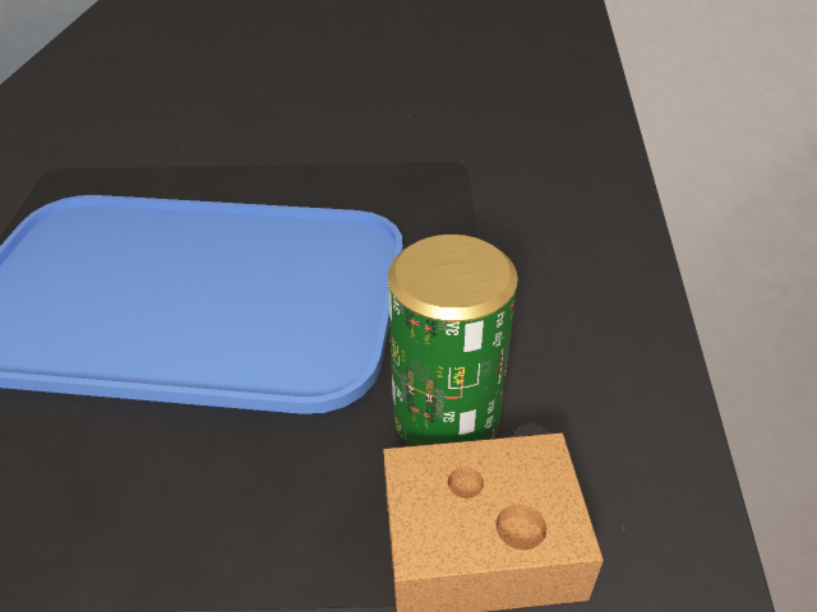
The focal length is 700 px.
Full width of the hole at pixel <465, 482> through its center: 1.8 cm
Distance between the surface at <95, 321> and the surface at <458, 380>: 28.7 cm
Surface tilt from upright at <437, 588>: 0 degrees
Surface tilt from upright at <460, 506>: 90 degrees
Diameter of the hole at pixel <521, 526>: 2.4 cm
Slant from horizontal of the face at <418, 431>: 90 degrees
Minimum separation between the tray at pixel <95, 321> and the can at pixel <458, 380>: 2.2 cm
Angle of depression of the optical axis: 43 degrees
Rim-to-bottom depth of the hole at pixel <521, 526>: 1.2 cm
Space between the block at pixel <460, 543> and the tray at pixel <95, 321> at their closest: 6.8 cm
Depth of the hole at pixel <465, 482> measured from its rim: 1.0 cm
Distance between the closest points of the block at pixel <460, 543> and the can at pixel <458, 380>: 1.5 cm
